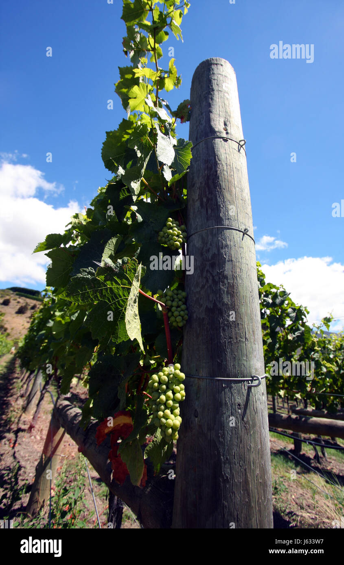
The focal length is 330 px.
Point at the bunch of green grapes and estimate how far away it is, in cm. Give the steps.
Pixel: (167, 400)
Edges: (166, 440), (168, 365)
Size in the image = √((168 − 166)² + (440 − 365)²) = 75 px
Real size ≈ 13.1 cm
Depth = focal length × real size / size in the image = 330 × 13.1 / 75 = 57.6 cm
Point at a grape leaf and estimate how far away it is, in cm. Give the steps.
Pixel: (134, 311)
Edges: (139, 263), (142, 350)
Size in the image = √((142 − 139)² + (350 − 263)²) = 87 px
Real size ≈ 15.0 cm
Depth = focal length × real size / size in the image = 330 × 15.0 / 87 = 56.9 cm
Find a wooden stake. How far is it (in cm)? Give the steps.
Pixel: (220, 326)
Edges: (216, 58), (223, 526)
Size in the image = √((223 − 216)² + (526 − 58)²) = 468 px
Real size ≈ 88.5 cm
Depth = focal length × real size / size in the image = 330 × 88.5 / 468 = 62.4 cm
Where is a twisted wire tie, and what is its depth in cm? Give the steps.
Pixel: (233, 379)
Edges: (185, 376), (261, 381)
Size in the image = √((261 − 185)² + (381 − 376)²) = 76 px
Real size ≈ 14.0 cm
Depth = focal length × real size / size in the image = 330 × 14.0 / 76 = 60.8 cm
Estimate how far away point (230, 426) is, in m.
0.559
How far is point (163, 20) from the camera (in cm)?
89.4
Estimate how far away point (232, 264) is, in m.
0.648
